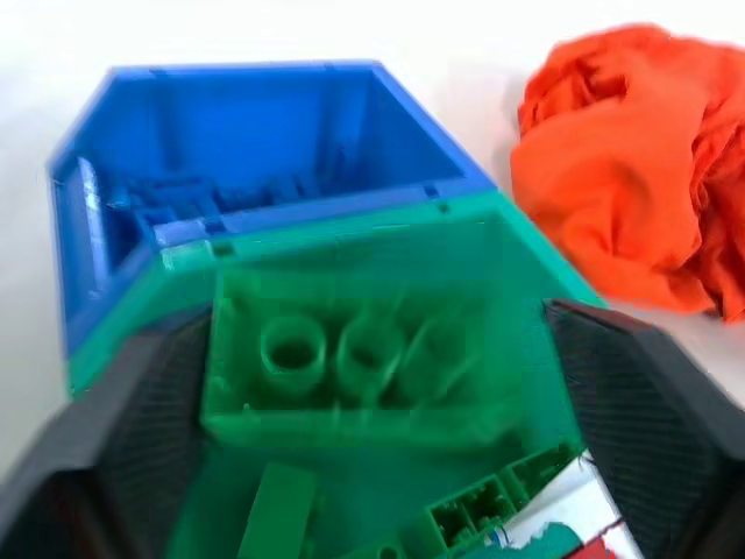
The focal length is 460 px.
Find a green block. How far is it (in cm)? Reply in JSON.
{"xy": [285, 497], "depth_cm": 12.6}
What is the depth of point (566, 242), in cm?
25.7
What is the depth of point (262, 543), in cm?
12.6
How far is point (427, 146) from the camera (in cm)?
21.2
